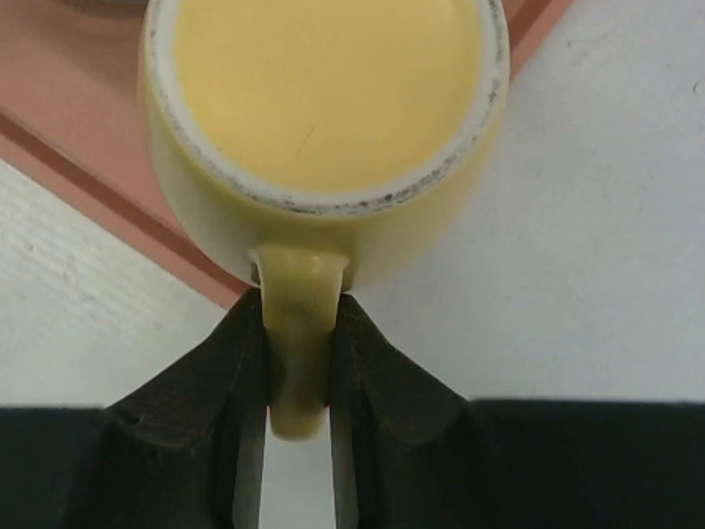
Query: What's the distance to pixel [160, 523] from the camera position (m)? Answer in JSON.
Result: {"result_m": 0.048}
Query: Can you tell how far pixel [633, 324] is from the camera (m)? Answer in JSON.
Result: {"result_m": 0.299}
Query: Calculate the distance from pixel [420, 421] to pixel [182, 65]. (in m) Answer in JSON.
Result: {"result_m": 0.062}
Query: Estimate the true distance between pixel [160, 523] and pixel [380, 316]. (in m) Answer in JSON.
Result: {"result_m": 0.230}
Query: What depth would a depth sensor at the camera report for pixel [289, 116] (m)? Answer in JSON.
Result: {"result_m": 0.093}
